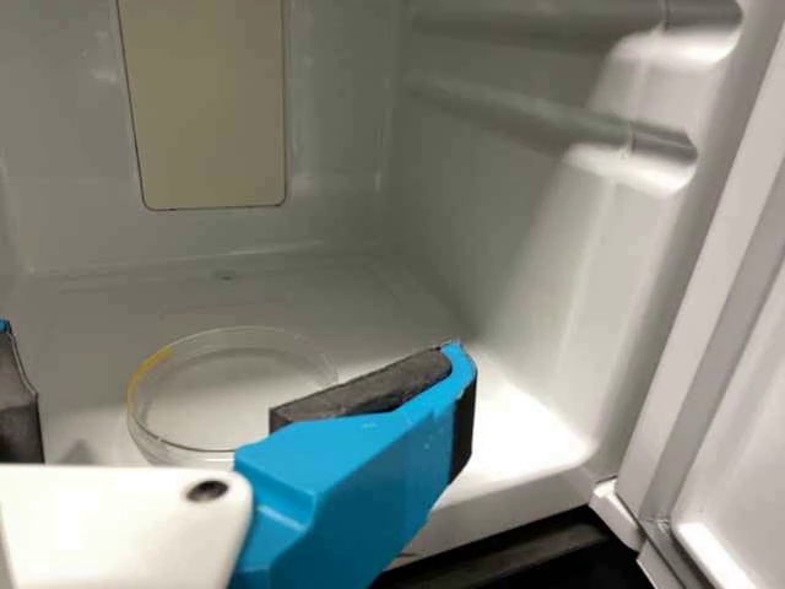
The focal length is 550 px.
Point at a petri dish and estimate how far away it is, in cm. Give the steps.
Location: (200, 398)
Opposite edges: (141, 451), (287, 332)
Size in pixels = √((287 - 141)² + (451 - 332)²) = 188 px
Physical size ≈ 10.0 cm
Depth = focal length × physical size / size in pixels = 550 × 10.0 / 188 = 29.3 cm
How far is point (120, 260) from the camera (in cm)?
41.7
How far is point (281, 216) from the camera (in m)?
0.450
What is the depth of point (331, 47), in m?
0.407
